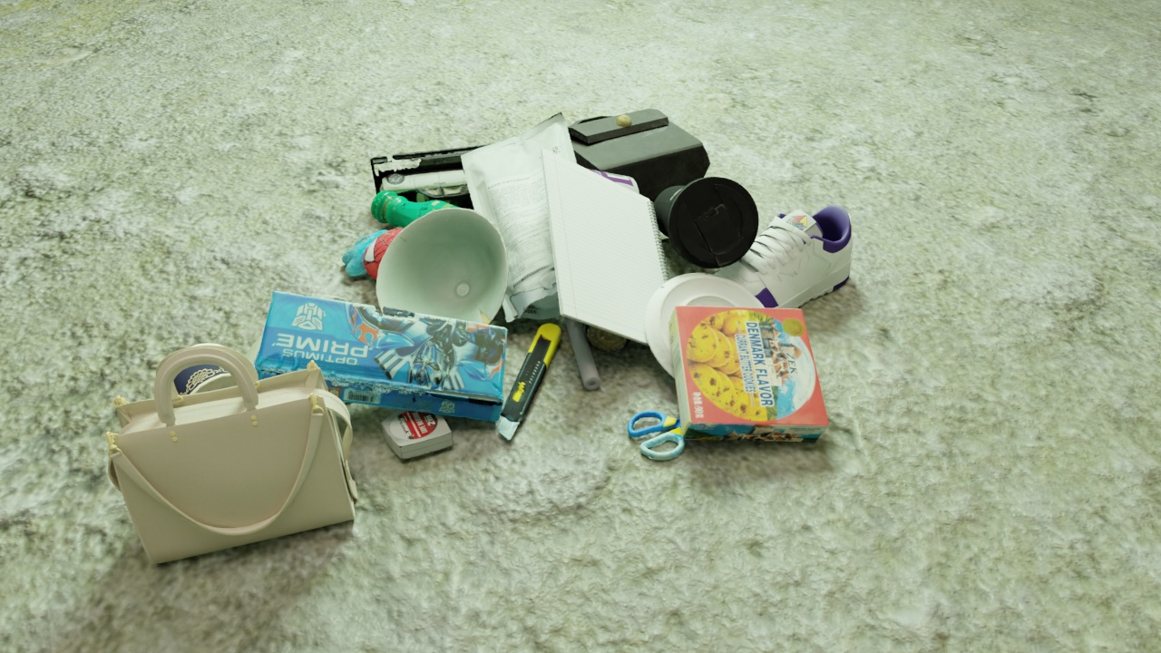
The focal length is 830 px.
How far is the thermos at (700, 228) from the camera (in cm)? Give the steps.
Edge pixels: (657, 222), (758, 222)
Actual size across the view ≈ 12.8 cm
Size in the image = 758 - 657 = 101 px
Distance = focal length · actual size / size in the image = 830 · 12.8 / 101 = 105.2 cm
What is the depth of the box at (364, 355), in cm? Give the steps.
Edge pixels: (260, 339), (503, 374)
Actual size across the view ≈ 24.8 cm
Size in the image = √((503 - 260)² + (374 - 339)²) = 246 px
Distance = focal length · actual size / size in the image = 830 · 24.8 / 246 = 83.7 cm
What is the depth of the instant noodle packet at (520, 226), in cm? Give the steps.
Edge pixels: (512, 137), (557, 317)
Actual size across the view ≈ 23.0 cm
Size in the image = √((557 - 512)² + (317 - 137)²) = 186 px
Distance = focal length · actual size / size in the image = 830 · 23.0 / 186 = 102.6 cm
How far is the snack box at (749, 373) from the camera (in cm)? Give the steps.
Edge pixels: (674, 375), (818, 376)
Actual size across the view ≈ 15.0 cm
Size in the image = √((818 - 674)² + (376 - 375)²) = 144 px
Distance = focal length · actual size / size in the image = 830 · 15.0 / 144 = 86.5 cm
